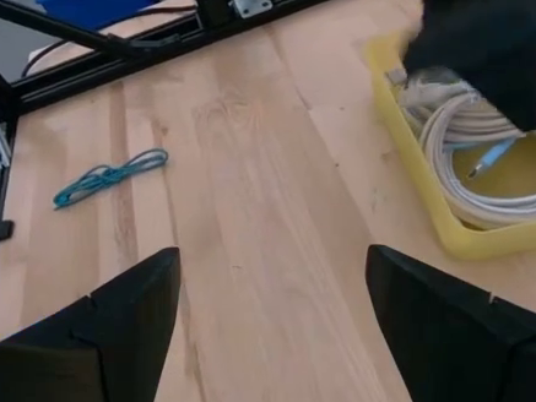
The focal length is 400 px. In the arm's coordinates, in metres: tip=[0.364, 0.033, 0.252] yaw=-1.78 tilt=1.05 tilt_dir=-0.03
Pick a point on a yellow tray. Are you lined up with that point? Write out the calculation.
Yellow tray: at (528, 170)
Where the gripper would land, going straight down: below the image
Error right in the image ≈ 0.203 m
Error up in the image ≈ 0.195 m
Image right, in the arm's axes = (cos(yaw), sin(yaw)) = (cos(-1.78), sin(-1.78)) = (-0.208, -0.978)
Image up, in the arm's axes = (-sin(yaw), cos(yaw)) = (0.978, -0.208)
Move = error right × image right + error up × image up = 0.203 × (-0.208, -0.978) + 0.195 × (0.978, -0.208) = (0.148, -0.239) m
Target = tip + move = (0.364, 0.033) + (0.148, -0.239) = (0.512, -0.206) m
Length of the move = √(0.148² + (-0.239)²) = 0.281 m
Lined up (within 0.02 m)? 0.281 ≥ 0.02, so no
